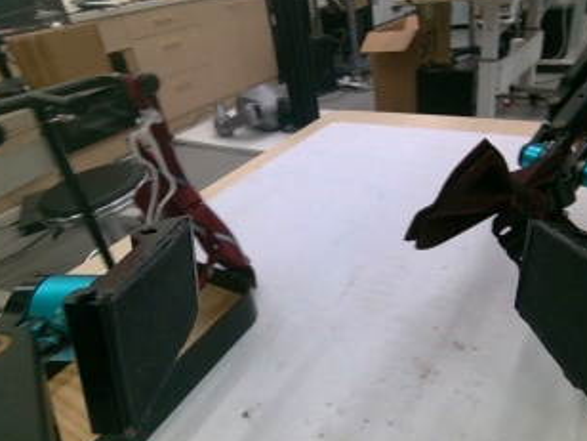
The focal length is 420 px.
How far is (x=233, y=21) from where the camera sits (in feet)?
10.234

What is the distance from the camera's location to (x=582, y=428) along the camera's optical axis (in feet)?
0.699

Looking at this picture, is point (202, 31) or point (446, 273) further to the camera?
point (202, 31)

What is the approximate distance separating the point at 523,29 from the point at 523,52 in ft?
1.524

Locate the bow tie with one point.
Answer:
(469,193)

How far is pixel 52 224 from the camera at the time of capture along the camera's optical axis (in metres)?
1.147

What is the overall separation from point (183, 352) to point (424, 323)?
167mm

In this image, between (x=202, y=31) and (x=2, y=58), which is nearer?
(x=2, y=58)

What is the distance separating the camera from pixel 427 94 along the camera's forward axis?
2090 mm

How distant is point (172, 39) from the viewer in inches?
109.32

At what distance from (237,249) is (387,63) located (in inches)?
82.36

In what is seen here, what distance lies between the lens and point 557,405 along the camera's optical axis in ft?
0.741

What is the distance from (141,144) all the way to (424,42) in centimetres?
220.6

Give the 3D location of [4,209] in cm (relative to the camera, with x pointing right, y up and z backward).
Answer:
(-150.5, 5.9, -223.5)

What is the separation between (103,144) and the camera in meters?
2.581

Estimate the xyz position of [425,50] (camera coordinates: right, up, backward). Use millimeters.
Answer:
(705, 902, -2155)

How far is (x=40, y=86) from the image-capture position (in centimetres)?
143.5
